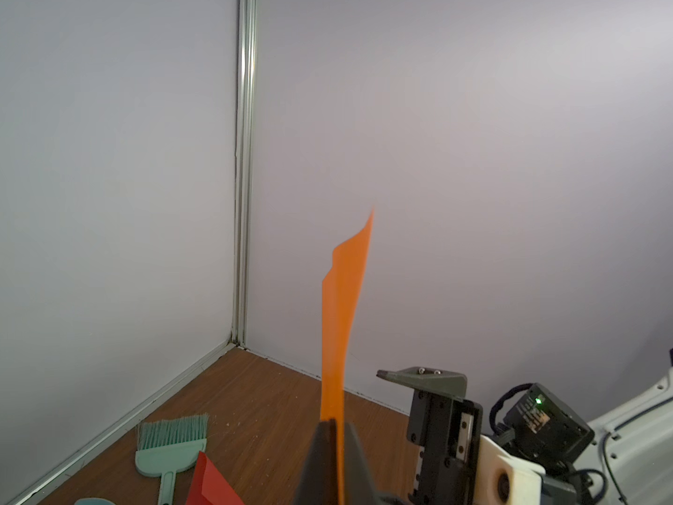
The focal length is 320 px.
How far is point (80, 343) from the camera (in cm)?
52.7
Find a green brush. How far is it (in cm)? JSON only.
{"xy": [172, 441], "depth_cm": 59.1}
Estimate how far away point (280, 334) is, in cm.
86.6
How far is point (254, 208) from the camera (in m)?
0.82
